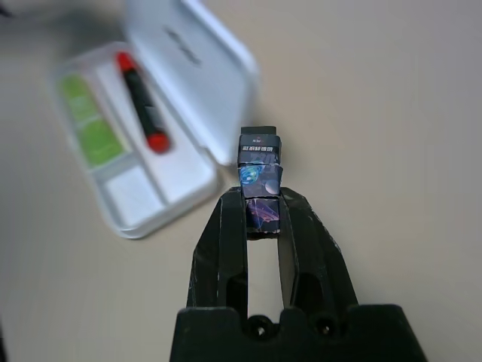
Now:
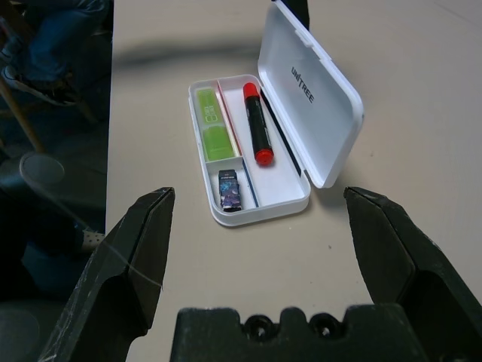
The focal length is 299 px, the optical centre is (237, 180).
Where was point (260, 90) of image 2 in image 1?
[136, 60]
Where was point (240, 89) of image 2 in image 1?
[112, 62]
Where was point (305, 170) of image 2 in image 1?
[205, 147]
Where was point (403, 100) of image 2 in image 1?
[293, 33]
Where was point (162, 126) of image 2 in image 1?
[27, 136]
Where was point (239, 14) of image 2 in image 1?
out of view
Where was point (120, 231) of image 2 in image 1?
on the gripper
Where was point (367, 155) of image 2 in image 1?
[268, 107]
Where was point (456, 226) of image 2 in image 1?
[364, 160]
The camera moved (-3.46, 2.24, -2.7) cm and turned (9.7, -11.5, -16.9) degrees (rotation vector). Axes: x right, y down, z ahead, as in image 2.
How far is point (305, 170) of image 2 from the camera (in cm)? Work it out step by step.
Match in image 1: (205, 147)
Lens distortion: small
With the camera's turn undone = (205, 147) rotated by (-9.7, 11.5, 16.9) degrees = (268, 198)
Disparity in x = 268 − 305 = -37 px
Pixels from centre = 268 − 237 = 31 px
Depth = (focal length × move right − pixels from centre × move ahead) ÷ disparity = (299 × (-3.46) − 31 × (-2.7)) ÷ (-37) = (-1034.54 − (-83.7)) ÷ (-37) = -950.84 ÷ (-37) = 25.7 cm
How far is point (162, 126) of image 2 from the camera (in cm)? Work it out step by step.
Match in image 1: (27, 136)
Lens distortion: small
With the camera's turn undone = (27, 136) rotated by (-9.7, 11.5, 16.9) degrees = (121, 145)
Disparity in x = 121 − 162 = -41 px
Pixels from centre = 121 − 237 = -116 px
Depth = (focal length × move right − pixels from centre × move ahead) ÷ disparity = (299 × (-3.46) − (-116) × (-2.7)) ÷ (-41) = (-1034.54 − 313.2) ÷ (-41) = -1347.74 ÷ (-41) = 32.9 cm
